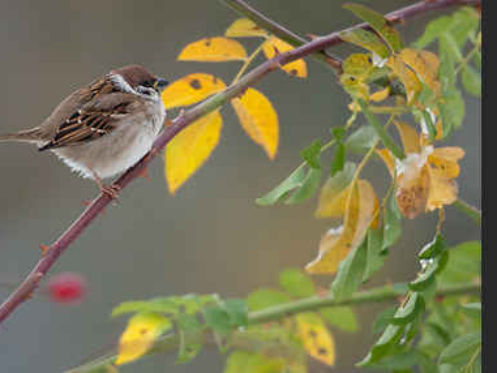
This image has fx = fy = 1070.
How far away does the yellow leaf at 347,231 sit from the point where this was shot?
59.9 centimeters
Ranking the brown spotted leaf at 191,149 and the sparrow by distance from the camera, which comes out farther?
The sparrow
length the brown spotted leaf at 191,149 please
5.1 centimeters
